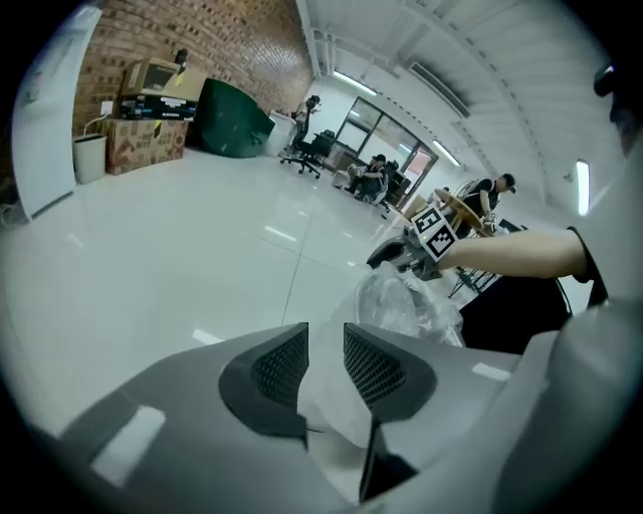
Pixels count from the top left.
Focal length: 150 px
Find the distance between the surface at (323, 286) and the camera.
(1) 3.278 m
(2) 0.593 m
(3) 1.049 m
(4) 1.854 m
(2) 0.593 m
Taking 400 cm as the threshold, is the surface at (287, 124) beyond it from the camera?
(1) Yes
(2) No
(2) No
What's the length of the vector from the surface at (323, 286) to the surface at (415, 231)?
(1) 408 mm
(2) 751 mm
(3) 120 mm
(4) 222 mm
(1) 408 mm
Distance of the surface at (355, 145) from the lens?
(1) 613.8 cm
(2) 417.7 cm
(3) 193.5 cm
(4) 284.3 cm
(2) 417.7 cm
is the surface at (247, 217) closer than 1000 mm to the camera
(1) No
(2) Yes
(2) Yes
